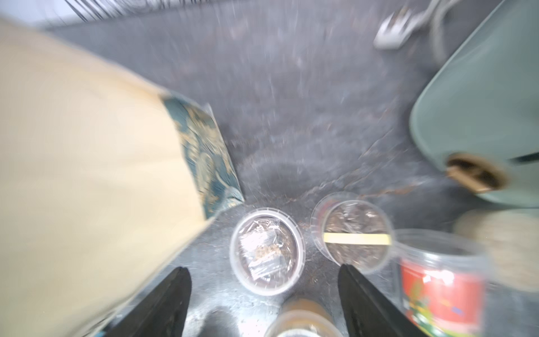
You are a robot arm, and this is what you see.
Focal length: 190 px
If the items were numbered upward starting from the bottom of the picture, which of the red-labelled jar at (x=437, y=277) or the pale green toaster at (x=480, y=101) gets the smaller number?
the red-labelled jar
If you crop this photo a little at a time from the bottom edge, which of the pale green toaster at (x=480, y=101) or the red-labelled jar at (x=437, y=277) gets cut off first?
the red-labelled jar
